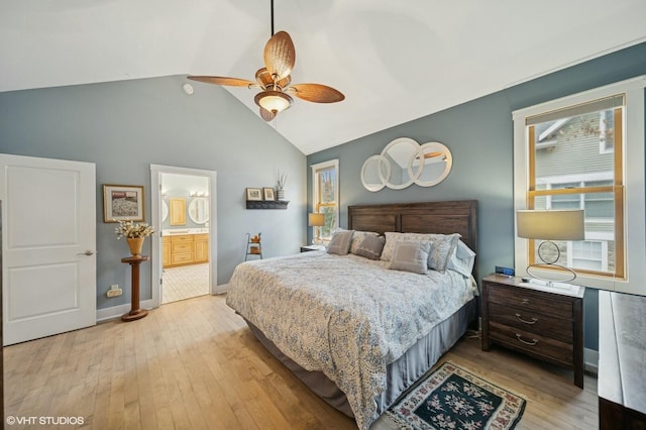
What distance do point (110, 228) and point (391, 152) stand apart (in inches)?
166

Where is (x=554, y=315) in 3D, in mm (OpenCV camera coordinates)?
(1911, 829, 2000)

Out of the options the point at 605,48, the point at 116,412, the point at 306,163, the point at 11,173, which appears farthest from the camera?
the point at 306,163

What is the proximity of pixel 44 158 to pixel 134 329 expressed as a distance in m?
2.22

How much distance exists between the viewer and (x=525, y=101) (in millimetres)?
2557

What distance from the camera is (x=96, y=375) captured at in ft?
6.87

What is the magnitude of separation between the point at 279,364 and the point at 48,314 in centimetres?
279

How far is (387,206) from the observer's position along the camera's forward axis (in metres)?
3.80

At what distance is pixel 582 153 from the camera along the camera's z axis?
2.27m

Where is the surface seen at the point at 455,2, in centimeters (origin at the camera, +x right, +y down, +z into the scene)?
(112, -179, 204)

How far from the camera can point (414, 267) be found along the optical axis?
251 cm

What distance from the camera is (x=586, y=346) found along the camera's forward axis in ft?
7.28

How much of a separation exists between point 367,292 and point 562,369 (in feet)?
6.29

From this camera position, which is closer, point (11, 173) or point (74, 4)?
point (74, 4)

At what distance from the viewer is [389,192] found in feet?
12.8

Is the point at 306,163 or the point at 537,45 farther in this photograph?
the point at 306,163

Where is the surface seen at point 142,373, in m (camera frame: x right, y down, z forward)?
(-1.58, 1.39, 2.12)

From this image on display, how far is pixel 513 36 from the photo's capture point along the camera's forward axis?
2.17 m

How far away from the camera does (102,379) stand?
6.74 ft

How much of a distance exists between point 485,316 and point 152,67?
497 cm

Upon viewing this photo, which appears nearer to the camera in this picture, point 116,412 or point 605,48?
point 116,412

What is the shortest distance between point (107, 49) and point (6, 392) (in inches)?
127

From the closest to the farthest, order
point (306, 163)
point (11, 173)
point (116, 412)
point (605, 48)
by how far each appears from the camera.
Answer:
point (116, 412)
point (605, 48)
point (11, 173)
point (306, 163)
